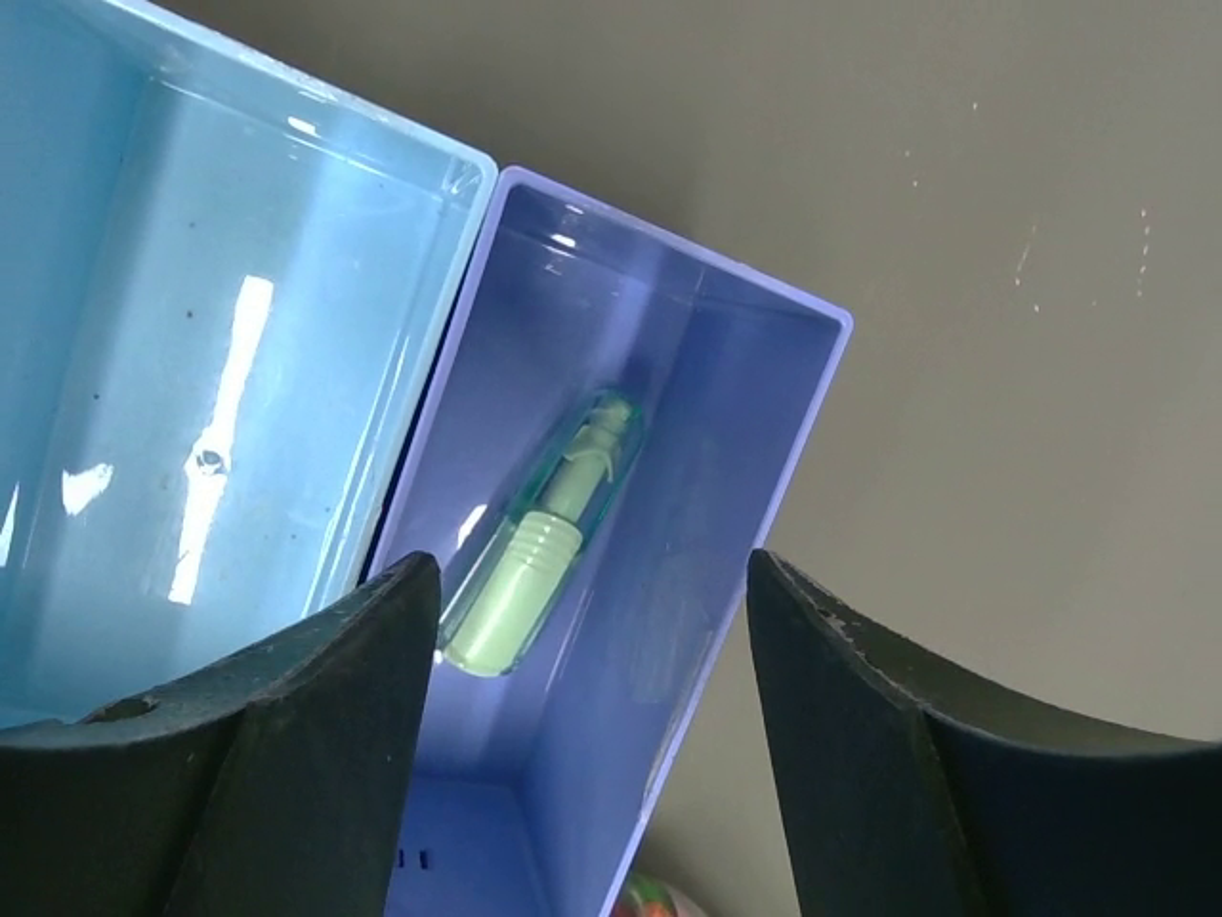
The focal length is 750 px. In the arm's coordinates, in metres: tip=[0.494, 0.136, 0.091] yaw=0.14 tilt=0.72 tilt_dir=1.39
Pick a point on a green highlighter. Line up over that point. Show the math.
Green highlighter: at (503, 602)
Going straight down, the gripper lands at: (541, 503)
Error right in the image ≈ -0.011 m
Error up in the image ≈ -0.026 m
Image right, in the arm's axes = (cos(yaw), sin(yaw)) = (cos(0.14), sin(0.14)) = (0.990, 0.140)
Image up, in the arm's axes = (-sin(yaw), cos(yaw)) = (-0.140, 0.990)
Move = error right × image right + error up × image up = -0.011 × (0.990, 0.140) + (-0.026) × (-0.140, 0.990) = (-0.007, -0.027) m
Target = tip + move = (0.494, 0.136) + (-0.007, -0.027) = (0.487, 0.109) m
Distance to move = √((-0.007)² + (-0.027)²) = 0.028 m
Lined up before the move (within 0.02 m)? 0.028 ≥ 0.02, so no
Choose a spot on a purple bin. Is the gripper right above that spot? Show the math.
Purple bin: at (545, 759)
Going straight down, the gripper lands at: (541, 503)
Error right in the image ≈ 0.001 m
Error up in the image ≈ -0.077 m
Image right, in the arm's axes = (cos(yaw), sin(yaw)) = (cos(0.14), sin(0.14)) = (0.990, 0.140)
Image up, in the arm's axes = (-sin(yaw), cos(yaw)) = (-0.140, 0.990)
Move = error right × image right + error up × image up = 0.001 × (0.990, 0.140) + (-0.077) × (-0.140, 0.990) = (0.012, -0.076) m
Target = tip + move = (0.494, 0.136) + (0.012, -0.076) = (0.506, 0.060) m
Distance to move = √(0.012² + (-0.076)²) = 0.077 m
Lined up (within 0.02 m)? 0.077 ≥ 0.02, so no
